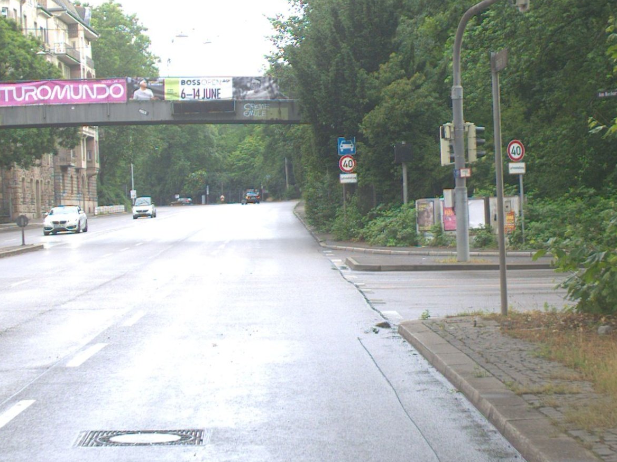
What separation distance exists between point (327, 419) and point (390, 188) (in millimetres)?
46424

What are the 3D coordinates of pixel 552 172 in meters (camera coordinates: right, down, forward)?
(7.48, -1.77, 55.72)

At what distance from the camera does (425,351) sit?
18358 millimetres

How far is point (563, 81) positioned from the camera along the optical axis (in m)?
61.8

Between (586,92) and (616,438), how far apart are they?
1847 inches

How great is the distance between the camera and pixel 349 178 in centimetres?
6747

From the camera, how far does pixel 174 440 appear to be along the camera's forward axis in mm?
11683

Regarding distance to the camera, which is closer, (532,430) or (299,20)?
(532,430)

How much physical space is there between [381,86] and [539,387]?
46000 mm

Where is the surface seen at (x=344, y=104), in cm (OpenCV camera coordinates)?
(122, -418, 6043)

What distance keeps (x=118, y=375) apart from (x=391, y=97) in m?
43.6

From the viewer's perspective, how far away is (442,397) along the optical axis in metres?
14.0

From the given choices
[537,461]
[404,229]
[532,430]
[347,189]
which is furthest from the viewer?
[347,189]

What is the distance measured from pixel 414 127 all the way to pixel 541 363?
1673 inches

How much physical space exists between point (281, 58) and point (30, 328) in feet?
156

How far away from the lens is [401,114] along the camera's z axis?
5782 centimetres

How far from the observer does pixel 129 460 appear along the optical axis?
35.9ft

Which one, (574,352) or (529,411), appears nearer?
(529,411)

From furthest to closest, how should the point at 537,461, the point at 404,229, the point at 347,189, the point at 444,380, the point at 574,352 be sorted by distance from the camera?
the point at 347,189
the point at 404,229
the point at 574,352
the point at 444,380
the point at 537,461

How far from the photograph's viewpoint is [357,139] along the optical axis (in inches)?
2393

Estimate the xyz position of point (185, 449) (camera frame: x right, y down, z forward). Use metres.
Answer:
(-0.79, 1.38, 11.53)

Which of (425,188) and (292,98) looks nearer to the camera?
(425,188)

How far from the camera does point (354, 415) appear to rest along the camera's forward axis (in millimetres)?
12981
